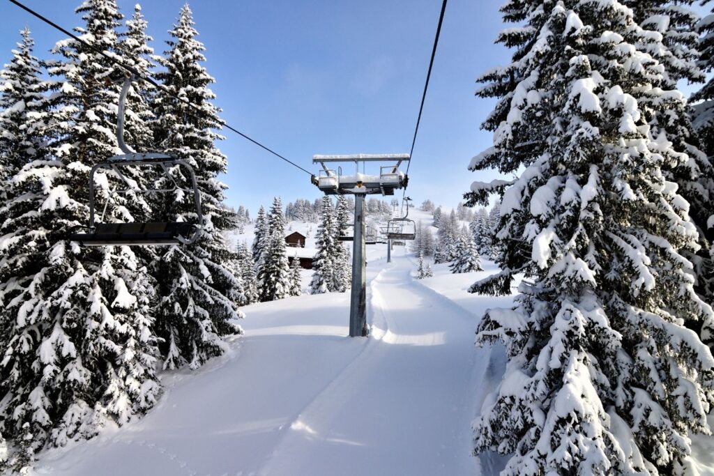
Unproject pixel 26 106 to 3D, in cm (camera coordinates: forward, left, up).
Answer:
(1062, 1054, 418)

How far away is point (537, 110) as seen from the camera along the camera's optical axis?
6324 millimetres

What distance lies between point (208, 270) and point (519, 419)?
11.4 metres

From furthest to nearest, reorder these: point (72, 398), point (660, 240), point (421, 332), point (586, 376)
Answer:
1. point (421, 332)
2. point (72, 398)
3. point (660, 240)
4. point (586, 376)

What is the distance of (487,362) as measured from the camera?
9.99 metres

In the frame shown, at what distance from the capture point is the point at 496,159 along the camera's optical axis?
8.12 m

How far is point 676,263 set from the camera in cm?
511

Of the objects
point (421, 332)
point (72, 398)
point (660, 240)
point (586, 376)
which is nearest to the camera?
point (586, 376)

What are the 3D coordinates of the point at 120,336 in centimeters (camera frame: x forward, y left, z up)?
(968, 688, -286)

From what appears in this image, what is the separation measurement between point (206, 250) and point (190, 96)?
601 centimetres

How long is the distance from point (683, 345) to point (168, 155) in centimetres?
801

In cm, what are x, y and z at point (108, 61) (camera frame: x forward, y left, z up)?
(1057, 789, 560)

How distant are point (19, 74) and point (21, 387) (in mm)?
10001

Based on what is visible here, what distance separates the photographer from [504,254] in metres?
6.79

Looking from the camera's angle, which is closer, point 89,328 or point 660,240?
point 660,240

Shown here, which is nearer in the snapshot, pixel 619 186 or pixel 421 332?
pixel 619 186

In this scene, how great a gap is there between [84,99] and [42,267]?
5.15 m

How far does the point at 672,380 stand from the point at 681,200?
2.81m

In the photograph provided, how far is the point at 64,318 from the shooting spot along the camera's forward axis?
29.3 feet

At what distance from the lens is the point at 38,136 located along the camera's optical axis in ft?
34.0

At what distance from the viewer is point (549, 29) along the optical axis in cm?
596

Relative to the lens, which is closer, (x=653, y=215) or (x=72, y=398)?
(x=653, y=215)

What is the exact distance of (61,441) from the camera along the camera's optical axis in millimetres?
8367
